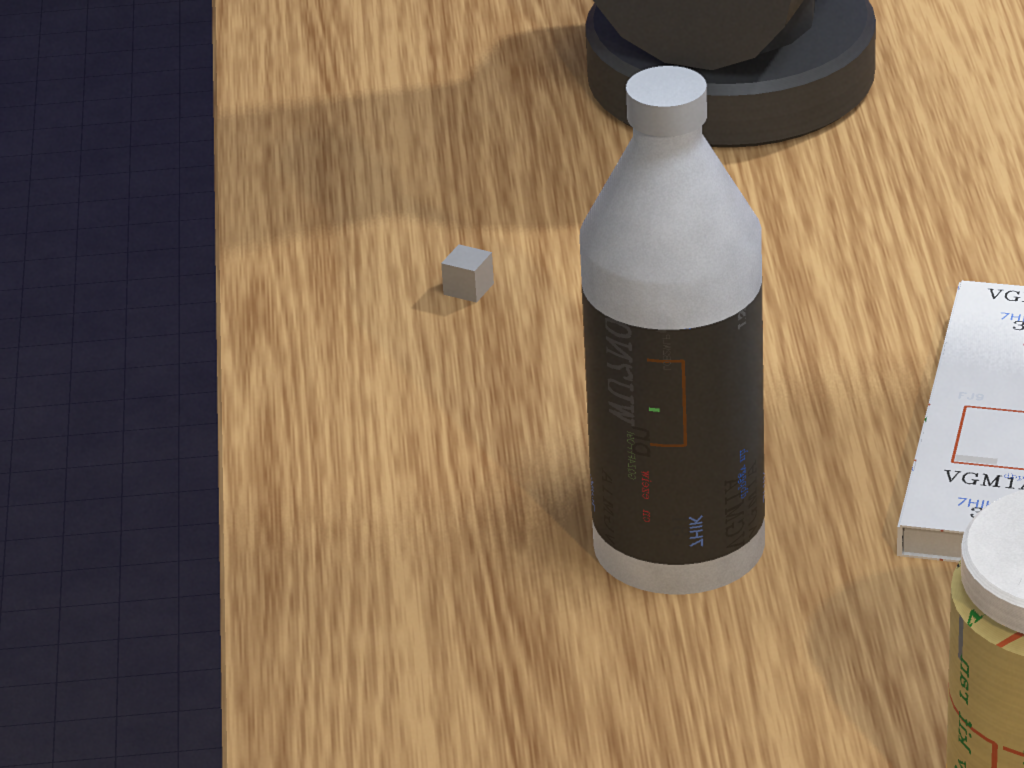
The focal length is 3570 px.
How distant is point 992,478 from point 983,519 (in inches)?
7.77

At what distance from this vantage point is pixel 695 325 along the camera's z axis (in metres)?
1.356

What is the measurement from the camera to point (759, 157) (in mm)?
1700

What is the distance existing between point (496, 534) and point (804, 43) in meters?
0.367

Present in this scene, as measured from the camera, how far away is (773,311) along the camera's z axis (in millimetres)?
1592

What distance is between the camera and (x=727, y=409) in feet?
4.541

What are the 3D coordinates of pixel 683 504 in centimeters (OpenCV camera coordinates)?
(6.7, 4.7, 140.3)

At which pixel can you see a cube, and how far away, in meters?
[467, 273], 1.602 meters

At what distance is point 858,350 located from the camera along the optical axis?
1563 mm

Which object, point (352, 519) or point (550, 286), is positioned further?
point (550, 286)

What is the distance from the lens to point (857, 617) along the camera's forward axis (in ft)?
4.629

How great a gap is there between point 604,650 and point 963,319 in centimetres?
25.5

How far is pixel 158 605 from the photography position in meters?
2.963

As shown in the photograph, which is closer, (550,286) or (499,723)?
(499,723)

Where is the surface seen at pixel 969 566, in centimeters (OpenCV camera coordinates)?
(15.9, 6.3, 124.1)

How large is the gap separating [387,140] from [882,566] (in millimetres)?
408

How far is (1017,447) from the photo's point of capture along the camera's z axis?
1.472 metres

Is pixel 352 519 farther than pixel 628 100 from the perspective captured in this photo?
Yes
